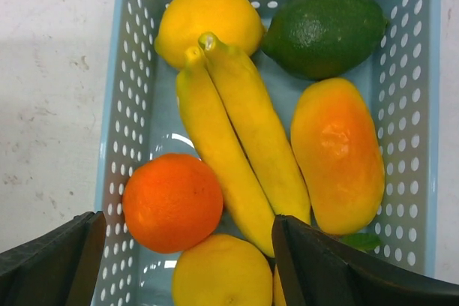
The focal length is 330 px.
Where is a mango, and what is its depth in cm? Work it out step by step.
Pixel: (334, 139)
Opposite edges: (316, 82), (362, 227)
Span in pixels = √((362 - 316)² + (227 - 82)²) = 152 px
Actual span ≈ 11.4 cm
Depth = focal length × actual span / span in pixels = 330 × 11.4 / 152 = 24.8 cm
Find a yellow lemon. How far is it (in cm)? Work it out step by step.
Pixel: (221, 276)
Opposite edges: (172, 288), (271, 288)
Span in pixels = 271 - 172 = 99 px
Actual span ≈ 7.1 cm
Depth = focal length × actual span / span in pixels = 330 × 7.1 / 99 = 23.7 cm
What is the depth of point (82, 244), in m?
0.120
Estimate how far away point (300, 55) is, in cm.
23.9
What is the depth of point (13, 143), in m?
0.322
